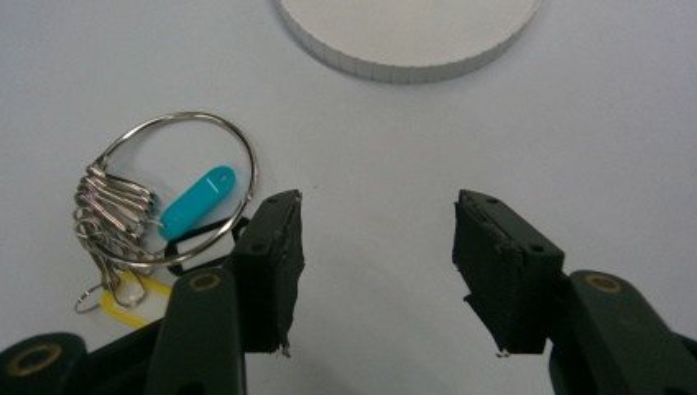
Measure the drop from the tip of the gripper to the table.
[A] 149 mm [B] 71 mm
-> B
